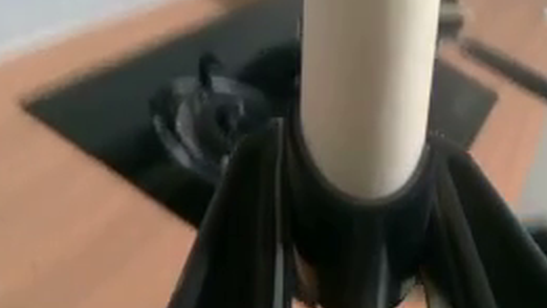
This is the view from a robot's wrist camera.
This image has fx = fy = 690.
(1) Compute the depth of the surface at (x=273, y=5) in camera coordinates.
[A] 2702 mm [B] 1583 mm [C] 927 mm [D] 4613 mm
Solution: C
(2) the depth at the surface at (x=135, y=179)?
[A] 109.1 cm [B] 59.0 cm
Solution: B
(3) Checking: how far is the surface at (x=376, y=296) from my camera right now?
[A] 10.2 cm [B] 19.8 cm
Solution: A
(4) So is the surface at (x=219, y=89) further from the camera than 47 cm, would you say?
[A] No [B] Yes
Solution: B
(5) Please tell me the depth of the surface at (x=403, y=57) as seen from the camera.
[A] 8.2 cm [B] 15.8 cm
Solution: A
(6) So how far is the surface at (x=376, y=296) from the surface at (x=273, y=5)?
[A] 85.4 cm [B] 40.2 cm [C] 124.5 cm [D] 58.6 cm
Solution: A
